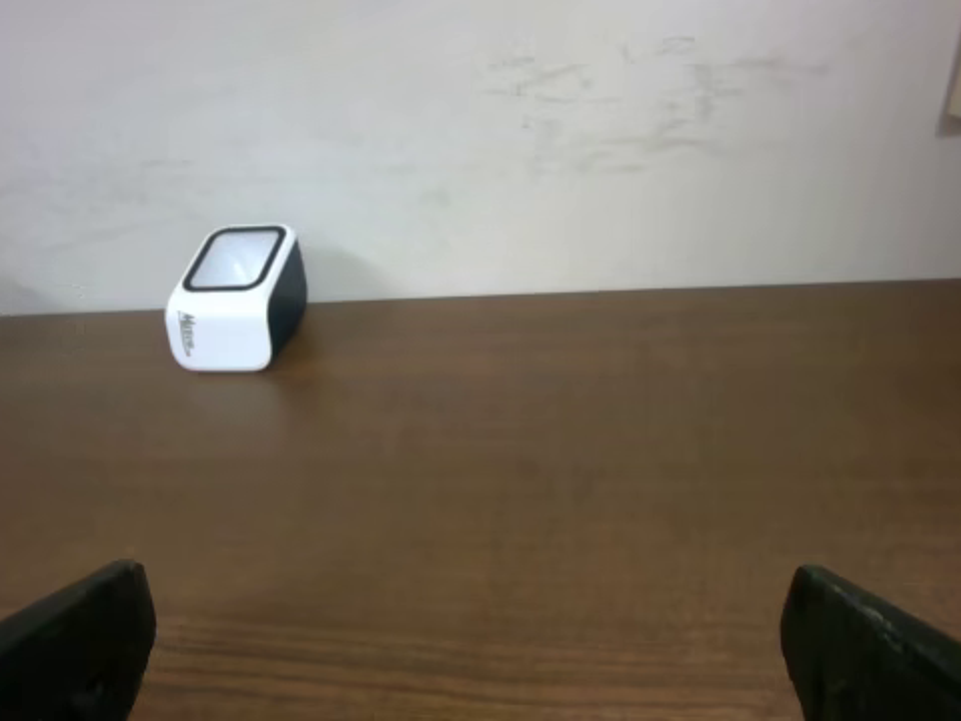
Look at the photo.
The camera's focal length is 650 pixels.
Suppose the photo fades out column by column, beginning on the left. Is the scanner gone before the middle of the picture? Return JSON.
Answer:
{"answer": "yes"}
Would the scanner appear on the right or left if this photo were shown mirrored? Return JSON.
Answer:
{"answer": "right"}
